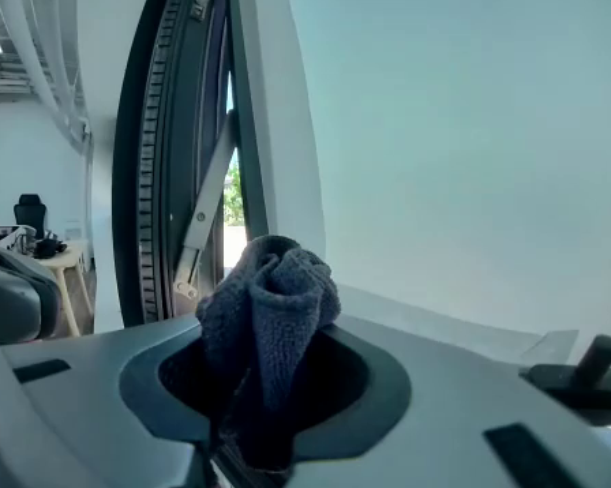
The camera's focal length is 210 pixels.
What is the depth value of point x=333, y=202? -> Its depth is about 9.4 in.
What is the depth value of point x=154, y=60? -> Its depth is about 5.5 in.
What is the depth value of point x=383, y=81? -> Its depth is about 6.3 in.
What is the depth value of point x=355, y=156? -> Its depth is about 8.1 in.
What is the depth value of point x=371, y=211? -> Its depth is about 8.4 in.
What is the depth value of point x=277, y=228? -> Its depth is about 12.0 in.
